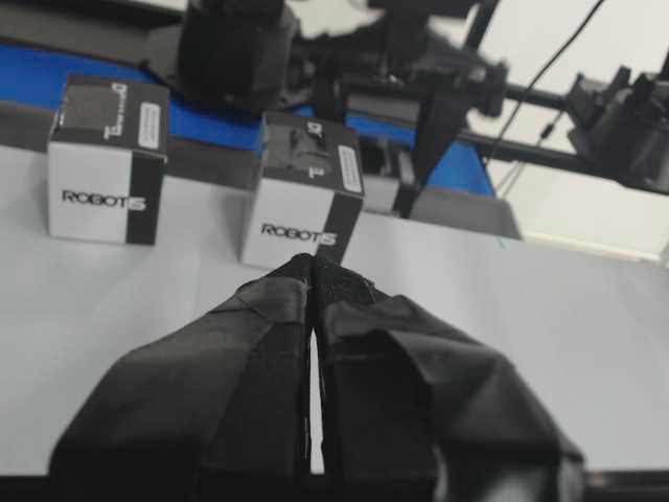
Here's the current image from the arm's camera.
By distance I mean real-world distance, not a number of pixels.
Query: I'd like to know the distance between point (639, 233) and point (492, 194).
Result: 1634 mm
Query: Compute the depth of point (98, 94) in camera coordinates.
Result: 306 mm
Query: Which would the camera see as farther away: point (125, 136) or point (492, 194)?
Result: point (492, 194)
